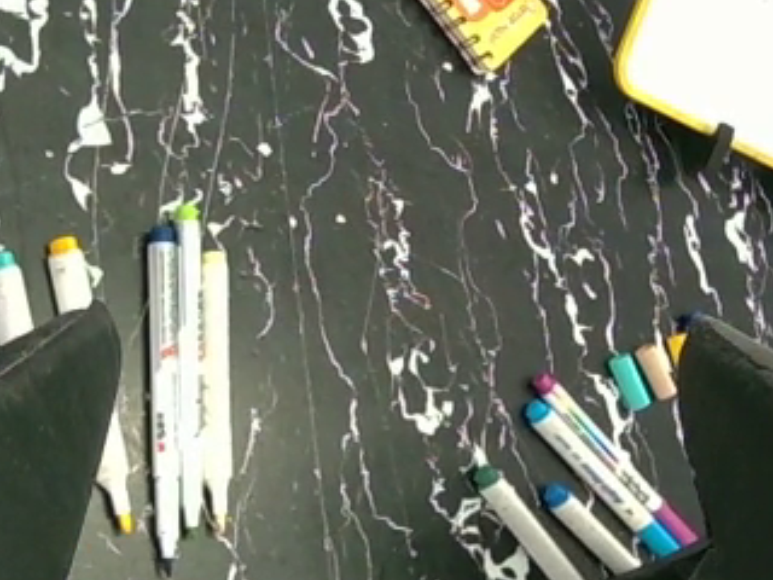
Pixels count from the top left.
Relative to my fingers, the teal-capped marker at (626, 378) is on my right.
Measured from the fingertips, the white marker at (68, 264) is 241 mm away.
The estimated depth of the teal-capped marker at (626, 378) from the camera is 523 mm.
